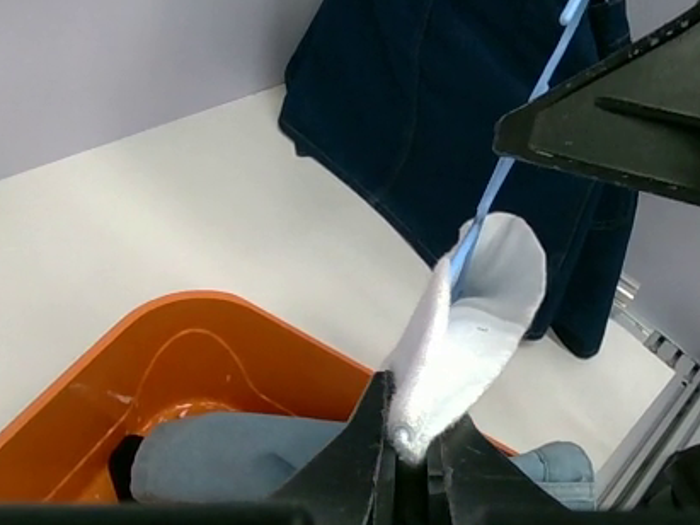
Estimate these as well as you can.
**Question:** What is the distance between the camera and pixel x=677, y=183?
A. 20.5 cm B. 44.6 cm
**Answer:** A

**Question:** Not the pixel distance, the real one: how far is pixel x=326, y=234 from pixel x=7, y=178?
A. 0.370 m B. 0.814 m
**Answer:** A

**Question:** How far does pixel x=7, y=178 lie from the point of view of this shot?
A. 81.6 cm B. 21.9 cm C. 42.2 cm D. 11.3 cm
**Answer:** A

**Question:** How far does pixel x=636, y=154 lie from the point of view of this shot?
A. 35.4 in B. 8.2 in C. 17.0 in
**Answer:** B

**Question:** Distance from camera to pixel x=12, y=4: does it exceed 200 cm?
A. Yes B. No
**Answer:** B

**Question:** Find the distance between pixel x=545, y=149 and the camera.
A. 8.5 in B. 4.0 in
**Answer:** A

